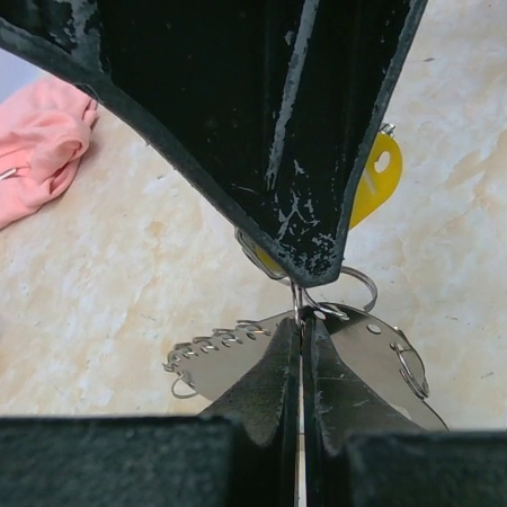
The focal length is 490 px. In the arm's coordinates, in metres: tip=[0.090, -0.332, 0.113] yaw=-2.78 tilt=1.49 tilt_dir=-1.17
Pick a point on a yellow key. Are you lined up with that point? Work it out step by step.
Yellow key: at (381, 180)
Where the gripper would land if it went straight down: (304, 333)
Gap right in the picture: about 0.036 m
Gap up in the picture: about 0.026 m
Picture right, in the arm's axes = (cos(yaw), sin(yaw)) = (cos(-2.78), sin(-2.78)) = (-0.935, -0.354)
Picture up, in the arm's axes = (-sin(yaw), cos(yaw)) = (0.354, -0.935)
Move = gap right * picture right + gap up * picture up = 0.036 * (-0.935, -0.354) + 0.026 * (0.354, -0.935) = (-0.024, -0.037) m
Goal = tip + move = (0.090, -0.332) + (-0.024, -0.037) = (0.066, -0.369) m
Distance to move = sqrt((-0.024)^2 + (-0.037)^2) = 0.044 m
Lined up (within 0.02 m)? 0.044 >= 0.02, so no
